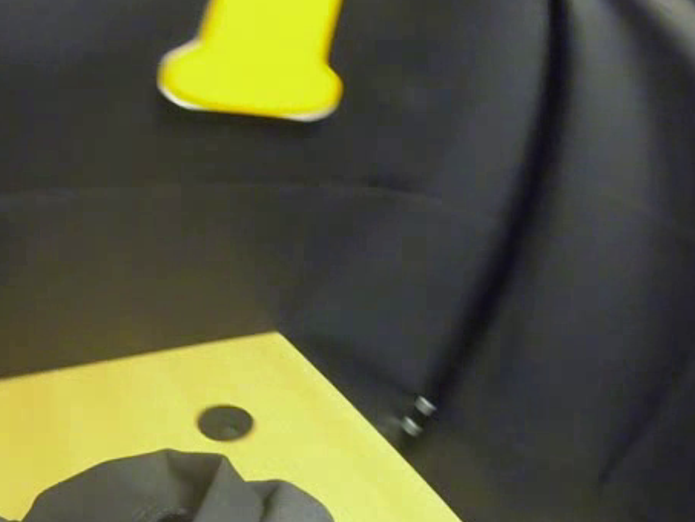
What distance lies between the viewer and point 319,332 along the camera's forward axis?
627mm

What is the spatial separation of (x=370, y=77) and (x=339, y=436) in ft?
1.315

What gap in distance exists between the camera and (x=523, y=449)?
63.3 centimetres

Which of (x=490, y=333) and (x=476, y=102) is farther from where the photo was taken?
(x=490, y=333)

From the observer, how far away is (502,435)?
25.62 inches

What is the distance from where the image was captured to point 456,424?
69.0 cm

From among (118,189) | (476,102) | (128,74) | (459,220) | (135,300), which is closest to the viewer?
(128,74)

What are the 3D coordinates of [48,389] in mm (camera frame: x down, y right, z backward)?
(135, -288, -396)

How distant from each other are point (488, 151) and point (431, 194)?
0.114 meters

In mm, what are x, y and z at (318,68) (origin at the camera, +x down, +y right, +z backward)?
(-201, -9, -425)

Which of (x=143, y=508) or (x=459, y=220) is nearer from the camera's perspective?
(x=143, y=508)

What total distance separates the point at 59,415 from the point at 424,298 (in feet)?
1.596

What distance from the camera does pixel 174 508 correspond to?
12.6 cm

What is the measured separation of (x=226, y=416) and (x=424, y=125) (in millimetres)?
418

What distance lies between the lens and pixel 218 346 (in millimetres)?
550

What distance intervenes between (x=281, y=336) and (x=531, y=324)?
34.3 cm

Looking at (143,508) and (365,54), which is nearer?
(143,508)

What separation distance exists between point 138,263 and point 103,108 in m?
0.169

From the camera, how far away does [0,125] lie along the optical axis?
27.4cm

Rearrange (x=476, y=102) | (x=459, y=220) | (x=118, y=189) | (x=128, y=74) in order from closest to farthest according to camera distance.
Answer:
1. (x=128, y=74)
2. (x=118, y=189)
3. (x=476, y=102)
4. (x=459, y=220)

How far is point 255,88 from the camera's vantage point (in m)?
0.397

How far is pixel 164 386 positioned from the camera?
1.483 ft

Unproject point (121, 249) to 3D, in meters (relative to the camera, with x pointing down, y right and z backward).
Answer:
(-0.017, -0.192, -0.398)
